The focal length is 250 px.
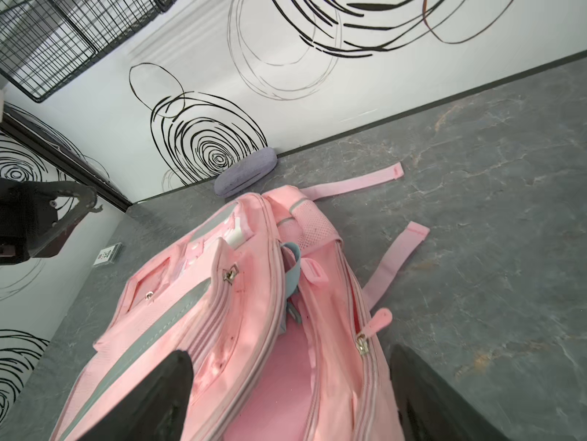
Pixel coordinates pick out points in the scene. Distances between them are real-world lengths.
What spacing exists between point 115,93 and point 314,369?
667 mm

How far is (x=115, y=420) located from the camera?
6.0 cm

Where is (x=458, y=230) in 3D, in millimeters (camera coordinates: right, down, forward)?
(199, 12, 299)

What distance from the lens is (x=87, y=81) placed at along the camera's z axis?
53.8cm

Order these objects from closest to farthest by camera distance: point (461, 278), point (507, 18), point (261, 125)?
1. point (461, 278)
2. point (507, 18)
3. point (261, 125)

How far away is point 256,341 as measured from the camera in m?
0.177

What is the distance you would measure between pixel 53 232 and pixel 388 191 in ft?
1.292

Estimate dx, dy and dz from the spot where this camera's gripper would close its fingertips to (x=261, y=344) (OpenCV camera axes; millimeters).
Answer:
(-21, 32, 81)

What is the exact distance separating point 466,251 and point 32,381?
85.7cm

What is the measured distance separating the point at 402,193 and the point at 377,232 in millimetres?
69

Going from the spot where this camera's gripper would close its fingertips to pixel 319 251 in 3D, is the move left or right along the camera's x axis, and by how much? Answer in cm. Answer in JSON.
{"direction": "right", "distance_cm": 3.4}

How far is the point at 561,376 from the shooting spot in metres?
0.204

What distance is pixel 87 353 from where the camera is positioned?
494mm

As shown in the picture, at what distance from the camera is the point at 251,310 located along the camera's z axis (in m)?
0.199

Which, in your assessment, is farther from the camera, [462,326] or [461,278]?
[461,278]

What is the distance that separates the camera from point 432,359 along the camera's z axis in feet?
0.807

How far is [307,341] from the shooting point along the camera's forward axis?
23.2 centimetres

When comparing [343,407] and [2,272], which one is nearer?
[343,407]

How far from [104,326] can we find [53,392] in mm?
133

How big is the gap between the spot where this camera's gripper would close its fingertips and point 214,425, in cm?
9.5

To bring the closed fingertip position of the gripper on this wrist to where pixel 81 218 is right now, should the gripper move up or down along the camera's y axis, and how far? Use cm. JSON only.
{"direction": "up", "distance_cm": 5.2}

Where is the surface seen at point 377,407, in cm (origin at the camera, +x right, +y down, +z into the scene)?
(6.4, 13.3, 18.8)

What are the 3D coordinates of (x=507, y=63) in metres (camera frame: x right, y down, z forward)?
(0.341, -0.235, 0.396)

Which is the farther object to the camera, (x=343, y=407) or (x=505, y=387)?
(x=505, y=387)

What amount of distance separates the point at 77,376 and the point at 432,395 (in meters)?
0.652

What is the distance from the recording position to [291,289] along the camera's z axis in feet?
0.774

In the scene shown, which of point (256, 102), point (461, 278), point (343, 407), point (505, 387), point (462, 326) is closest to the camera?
point (343, 407)
